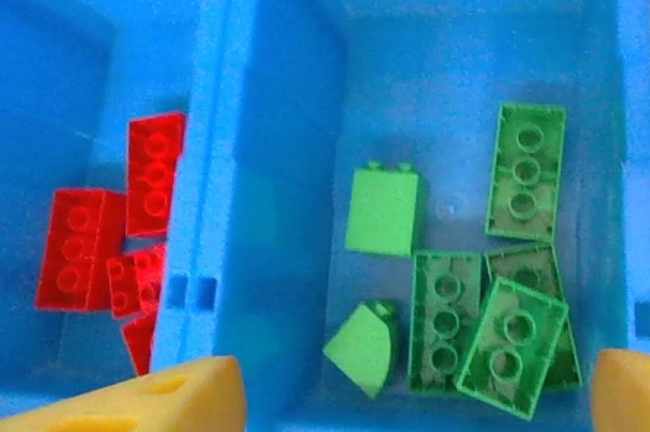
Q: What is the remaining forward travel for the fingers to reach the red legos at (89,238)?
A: about 19.1 centimeters
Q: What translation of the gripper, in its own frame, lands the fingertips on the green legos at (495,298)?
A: right by 3.4 centimeters / down by 8.0 centimeters / forward by 12.2 centimeters
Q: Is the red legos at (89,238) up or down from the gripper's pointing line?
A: down
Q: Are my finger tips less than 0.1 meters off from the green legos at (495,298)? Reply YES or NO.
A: NO
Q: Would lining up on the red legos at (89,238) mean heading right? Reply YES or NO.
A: NO
